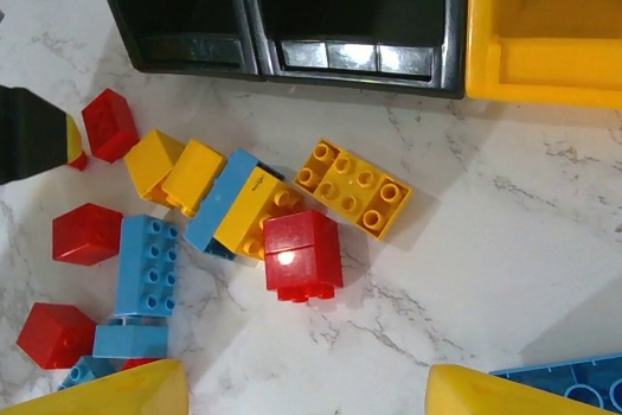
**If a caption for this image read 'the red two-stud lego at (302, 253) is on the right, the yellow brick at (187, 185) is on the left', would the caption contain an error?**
No

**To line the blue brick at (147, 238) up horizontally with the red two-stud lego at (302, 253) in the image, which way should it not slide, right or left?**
Left

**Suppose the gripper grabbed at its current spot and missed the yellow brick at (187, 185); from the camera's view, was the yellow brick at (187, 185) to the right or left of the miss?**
Left

